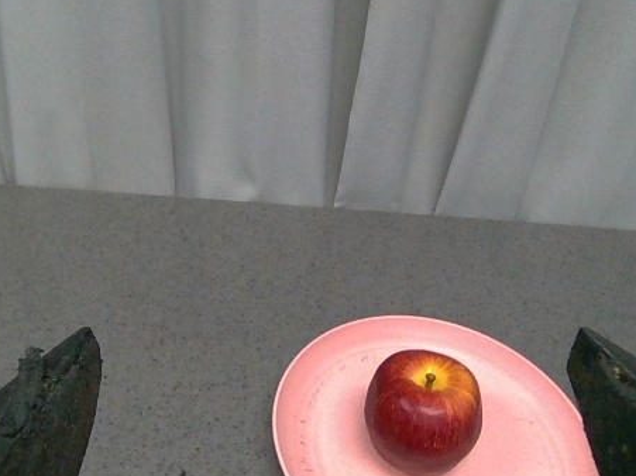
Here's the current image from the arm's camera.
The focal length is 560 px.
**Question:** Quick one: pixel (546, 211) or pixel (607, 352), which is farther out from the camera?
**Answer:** pixel (546, 211)

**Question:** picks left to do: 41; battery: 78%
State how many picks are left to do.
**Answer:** There are 41 picks left to do.

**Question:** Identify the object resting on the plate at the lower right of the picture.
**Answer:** It is an apple.

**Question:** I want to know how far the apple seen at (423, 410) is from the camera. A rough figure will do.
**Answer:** approximately 36 centimetres

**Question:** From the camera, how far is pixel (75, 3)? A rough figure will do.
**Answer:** approximately 58 centimetres

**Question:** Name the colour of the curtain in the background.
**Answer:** Light grey

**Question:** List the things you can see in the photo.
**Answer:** A red apple on a pink plate, a grey speckled tabletop, a pale curtain and two dark gripper fingers are in view.

